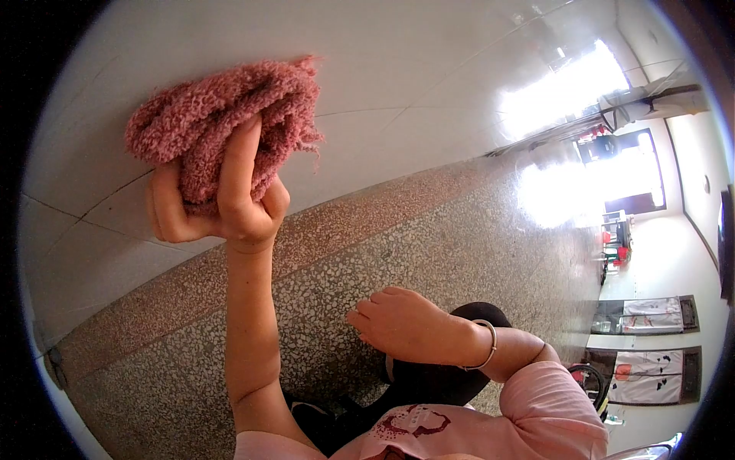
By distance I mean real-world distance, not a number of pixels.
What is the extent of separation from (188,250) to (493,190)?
121.5cm

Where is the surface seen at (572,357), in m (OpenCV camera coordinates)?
(2.400, 1.386, 1.894)

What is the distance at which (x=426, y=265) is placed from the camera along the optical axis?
781 millimetres

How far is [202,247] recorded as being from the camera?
0.442 m

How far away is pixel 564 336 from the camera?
5.291ft

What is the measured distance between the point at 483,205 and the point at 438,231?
31.6 centimetres

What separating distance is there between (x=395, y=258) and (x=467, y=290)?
1.216 ft

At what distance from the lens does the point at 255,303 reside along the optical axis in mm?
208

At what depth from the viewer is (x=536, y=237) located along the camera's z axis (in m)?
1.263

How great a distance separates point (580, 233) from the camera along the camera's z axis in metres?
2.114

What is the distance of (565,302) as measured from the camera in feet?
5.206

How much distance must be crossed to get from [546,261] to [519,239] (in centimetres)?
46.7

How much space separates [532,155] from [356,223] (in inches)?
67.39

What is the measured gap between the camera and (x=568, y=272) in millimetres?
1681

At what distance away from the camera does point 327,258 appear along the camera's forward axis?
24.15 inches

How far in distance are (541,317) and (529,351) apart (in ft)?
4.627

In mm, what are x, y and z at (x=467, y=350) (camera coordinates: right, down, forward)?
(92, 108, 213)

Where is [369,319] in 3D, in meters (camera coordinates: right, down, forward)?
(-0.009, 0.088, 0.266)
